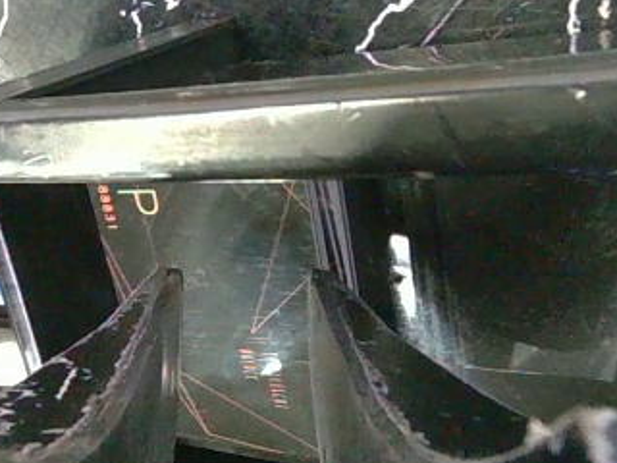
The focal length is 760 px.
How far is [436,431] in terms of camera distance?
74 mm

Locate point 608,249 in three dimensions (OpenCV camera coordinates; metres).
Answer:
(0.053, 0.003, 0.138)

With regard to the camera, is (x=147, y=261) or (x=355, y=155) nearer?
(x=355, y=155)

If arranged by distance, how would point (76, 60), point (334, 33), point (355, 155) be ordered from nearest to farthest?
1. point (355, 155)
2. point (76, 60)
3. point (334, 33)

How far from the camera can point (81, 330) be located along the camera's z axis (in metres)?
0.174

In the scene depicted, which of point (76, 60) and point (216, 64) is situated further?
point (216, 64)

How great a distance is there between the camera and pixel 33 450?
0.065 metres

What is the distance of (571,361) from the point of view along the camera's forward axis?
0.481ft

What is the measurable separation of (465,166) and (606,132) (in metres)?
0.013

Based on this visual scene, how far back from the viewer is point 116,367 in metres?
0.094

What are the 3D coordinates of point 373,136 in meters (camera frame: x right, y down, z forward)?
(0.006, -0.009, 0.073)

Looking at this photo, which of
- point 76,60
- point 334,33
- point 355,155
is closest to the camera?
point 355,155

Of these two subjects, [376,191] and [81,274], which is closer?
[376,191]

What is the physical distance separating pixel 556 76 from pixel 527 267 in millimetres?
82

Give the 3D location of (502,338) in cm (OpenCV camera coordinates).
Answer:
(3.7, 2.0, 15.0)

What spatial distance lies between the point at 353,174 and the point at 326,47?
8.5 cm

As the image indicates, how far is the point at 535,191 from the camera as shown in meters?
0.139

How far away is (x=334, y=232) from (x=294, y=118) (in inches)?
2.97

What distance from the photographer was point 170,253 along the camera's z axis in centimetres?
16.7

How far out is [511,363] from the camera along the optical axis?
151 millimetres

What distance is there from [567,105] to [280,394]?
118 mm

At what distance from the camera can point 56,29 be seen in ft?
0.588

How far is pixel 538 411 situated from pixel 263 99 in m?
0.102
